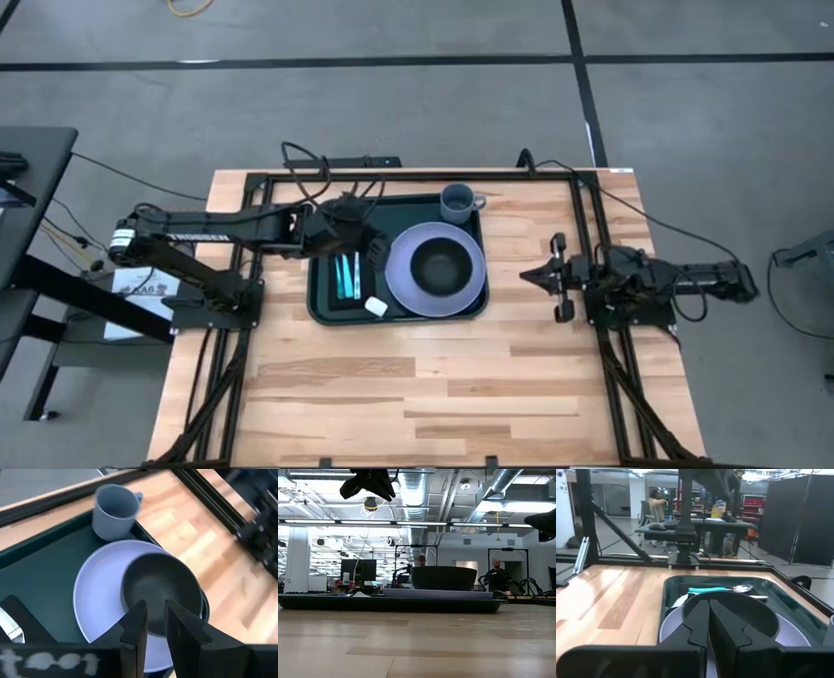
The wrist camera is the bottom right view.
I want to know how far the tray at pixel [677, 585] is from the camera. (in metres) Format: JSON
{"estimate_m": 0.574}
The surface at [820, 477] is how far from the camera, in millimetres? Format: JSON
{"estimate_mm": 3343}
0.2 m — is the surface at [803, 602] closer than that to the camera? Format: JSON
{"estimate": false}
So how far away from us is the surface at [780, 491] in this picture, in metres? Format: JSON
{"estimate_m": 4.066}
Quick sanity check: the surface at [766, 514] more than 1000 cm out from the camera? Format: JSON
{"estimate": false}
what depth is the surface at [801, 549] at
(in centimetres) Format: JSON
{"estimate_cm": 376.2}
